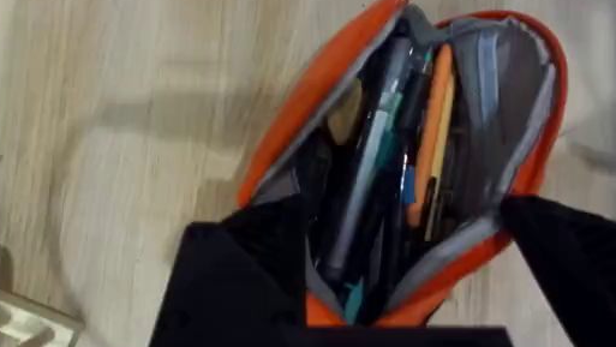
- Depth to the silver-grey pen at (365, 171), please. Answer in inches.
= 9.6
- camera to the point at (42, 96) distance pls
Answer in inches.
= 10.6
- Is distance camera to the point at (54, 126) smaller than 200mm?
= No.
